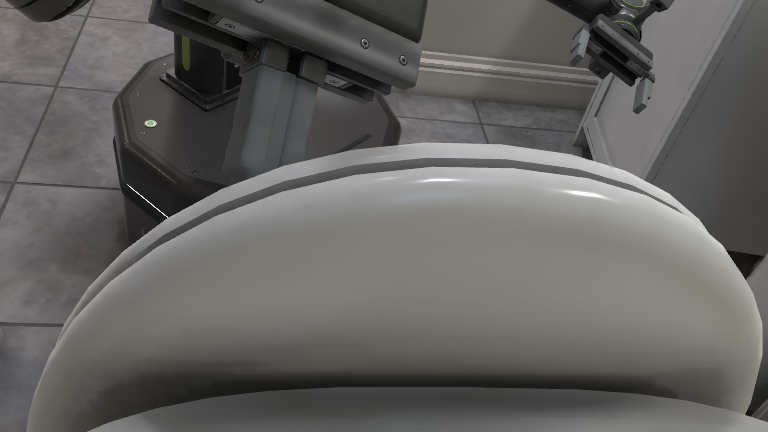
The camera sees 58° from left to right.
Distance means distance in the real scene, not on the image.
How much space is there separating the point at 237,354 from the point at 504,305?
0.101 metres

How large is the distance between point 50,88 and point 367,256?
1.621m

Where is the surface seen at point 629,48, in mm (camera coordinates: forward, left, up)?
(1064, -379, 258)

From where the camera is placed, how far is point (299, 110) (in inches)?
11.59

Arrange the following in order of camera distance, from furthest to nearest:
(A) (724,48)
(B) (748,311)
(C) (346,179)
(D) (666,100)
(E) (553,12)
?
(E) (553,12)
(D) (666,100)
(A) (724,48)
(B) (748,311)
(C) (346,179)

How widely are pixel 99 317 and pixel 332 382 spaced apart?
92 millimetres

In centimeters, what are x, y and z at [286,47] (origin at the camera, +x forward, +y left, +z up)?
(29.2, 4.1, 7.1)

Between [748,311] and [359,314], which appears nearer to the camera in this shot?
[359,314]

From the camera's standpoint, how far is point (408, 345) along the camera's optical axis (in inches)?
10.38

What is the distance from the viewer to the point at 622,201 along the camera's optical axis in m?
0.240

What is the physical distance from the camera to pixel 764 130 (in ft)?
4.252

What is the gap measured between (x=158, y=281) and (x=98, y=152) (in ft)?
4.476

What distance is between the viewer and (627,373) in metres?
0.296

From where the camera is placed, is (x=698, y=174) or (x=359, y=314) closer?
(x=359, y=314)

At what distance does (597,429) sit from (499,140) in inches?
61.54

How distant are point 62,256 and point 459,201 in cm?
120.2

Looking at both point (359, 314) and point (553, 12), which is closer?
point (359, 314)

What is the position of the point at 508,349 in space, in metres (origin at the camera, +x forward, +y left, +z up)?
(0.272, -0.049, -0.053)

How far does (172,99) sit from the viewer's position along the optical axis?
122.8 centimetres

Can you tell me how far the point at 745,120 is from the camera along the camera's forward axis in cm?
128.3

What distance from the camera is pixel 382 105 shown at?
133.7 centimetres

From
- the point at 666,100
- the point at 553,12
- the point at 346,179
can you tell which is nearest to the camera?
the point at 346,179

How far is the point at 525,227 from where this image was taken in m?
0.229
